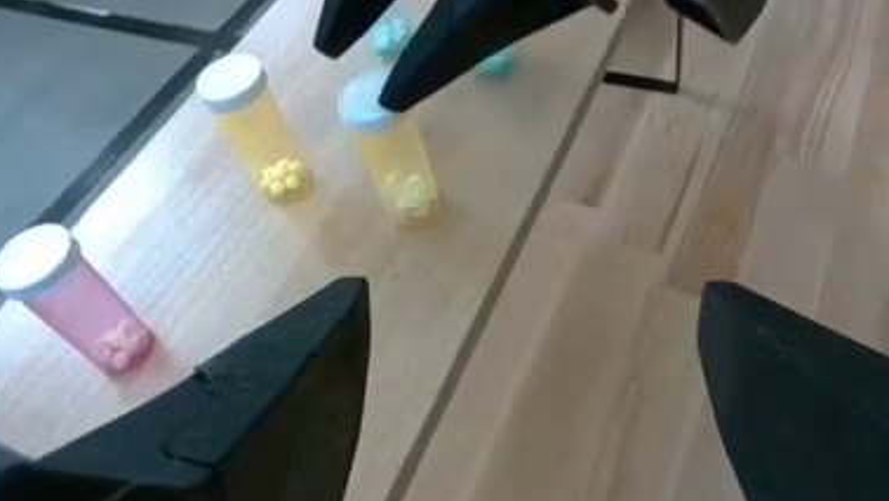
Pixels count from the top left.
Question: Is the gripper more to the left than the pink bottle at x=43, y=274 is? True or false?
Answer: False.

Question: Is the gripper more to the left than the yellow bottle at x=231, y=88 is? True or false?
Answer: False.

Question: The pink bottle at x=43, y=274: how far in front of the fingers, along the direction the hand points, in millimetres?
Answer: Around 122 millimetres to go.

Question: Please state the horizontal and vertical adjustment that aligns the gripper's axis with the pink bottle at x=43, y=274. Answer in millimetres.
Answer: It's 151 millimetres left and 54 millimetres down.

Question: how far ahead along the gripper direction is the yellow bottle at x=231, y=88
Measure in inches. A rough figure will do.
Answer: Approximately 7 inches.

